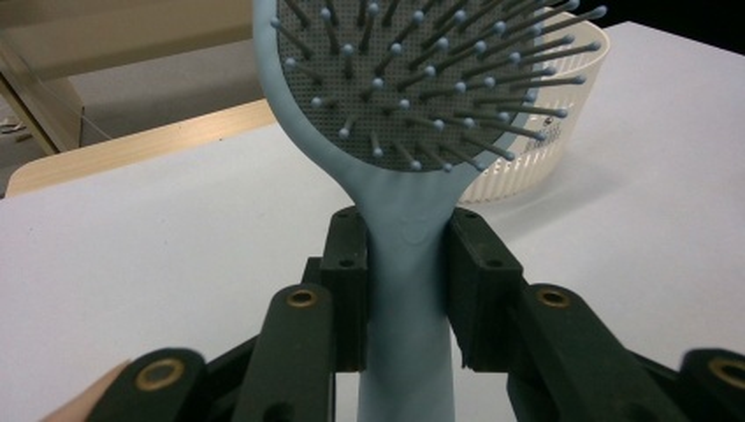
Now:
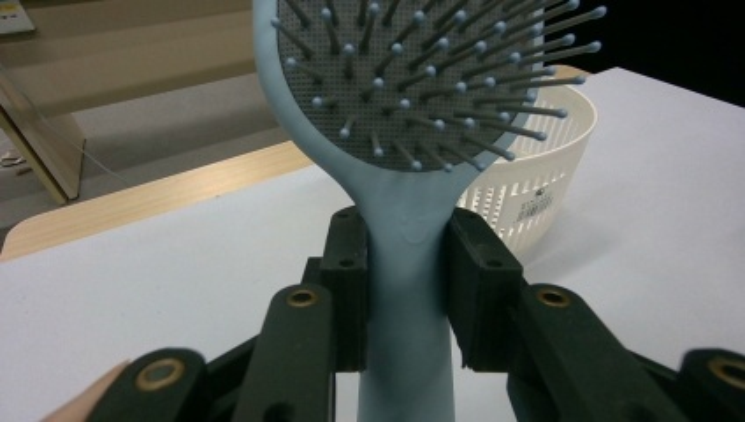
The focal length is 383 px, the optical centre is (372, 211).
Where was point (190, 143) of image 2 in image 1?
[190, 111]
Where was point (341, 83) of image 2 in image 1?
moved
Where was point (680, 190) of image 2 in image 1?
[689, 136]
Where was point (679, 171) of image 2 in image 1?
[688, 118]
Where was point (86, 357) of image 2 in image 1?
[93, 282]
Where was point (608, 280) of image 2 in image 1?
[613, 217]
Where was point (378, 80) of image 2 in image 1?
moved
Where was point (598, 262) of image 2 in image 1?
[603, 201]
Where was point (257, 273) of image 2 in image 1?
[261, 208]
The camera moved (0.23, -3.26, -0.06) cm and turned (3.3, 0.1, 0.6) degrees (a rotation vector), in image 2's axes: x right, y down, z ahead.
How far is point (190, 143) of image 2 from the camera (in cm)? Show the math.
Match in image 1: (190, 111)
Lens distortion: small
Without the rotation = (190, 111) rotated by (-3.3, -0.1, -0.6) degrees = (191, 136)
Shift in y = 136 - 143 = -7 px, too small to triangulate
Estimated depth ≈ 175.8 cm
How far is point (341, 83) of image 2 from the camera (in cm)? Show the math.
Match in image 1: it moved, so can't triangulate
Estimated depth ≈ 8.2 cm
